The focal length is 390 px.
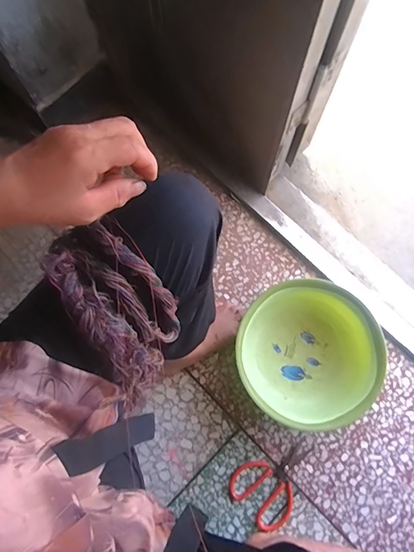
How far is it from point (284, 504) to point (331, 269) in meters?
0.476

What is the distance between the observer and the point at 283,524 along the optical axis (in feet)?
2.364

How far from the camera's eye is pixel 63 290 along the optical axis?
1.263ft

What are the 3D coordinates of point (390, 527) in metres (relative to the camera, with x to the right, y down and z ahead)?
(0.343, 0.470, 0.723)

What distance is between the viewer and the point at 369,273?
852mm

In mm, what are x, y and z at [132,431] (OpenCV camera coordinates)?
(-87, 180, 448)

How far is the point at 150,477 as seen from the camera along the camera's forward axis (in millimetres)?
743

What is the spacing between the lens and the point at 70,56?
0.791 metres

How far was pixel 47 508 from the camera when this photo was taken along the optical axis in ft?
0.835

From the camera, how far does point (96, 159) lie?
0.287 metres

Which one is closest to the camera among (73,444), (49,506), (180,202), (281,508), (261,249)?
(49,506)

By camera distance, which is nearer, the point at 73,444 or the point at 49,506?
the point at 49,506

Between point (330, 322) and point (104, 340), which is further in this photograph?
point (330, 322)

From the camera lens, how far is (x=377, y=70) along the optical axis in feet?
3.072

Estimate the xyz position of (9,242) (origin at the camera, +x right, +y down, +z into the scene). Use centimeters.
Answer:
(-43.4, -7.3, 85.0)

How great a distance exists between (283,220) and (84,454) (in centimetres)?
65.8

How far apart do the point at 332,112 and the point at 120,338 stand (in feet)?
2.687

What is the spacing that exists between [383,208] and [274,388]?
19.03 inches

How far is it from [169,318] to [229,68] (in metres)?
0.671

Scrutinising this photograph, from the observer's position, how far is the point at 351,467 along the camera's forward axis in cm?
74.8

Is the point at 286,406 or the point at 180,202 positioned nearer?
the point at 180,202

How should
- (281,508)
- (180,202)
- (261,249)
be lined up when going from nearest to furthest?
1. (180,202)
2. (281,508)
3. (261,249)

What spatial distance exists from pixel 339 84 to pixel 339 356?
65.1 centimetres
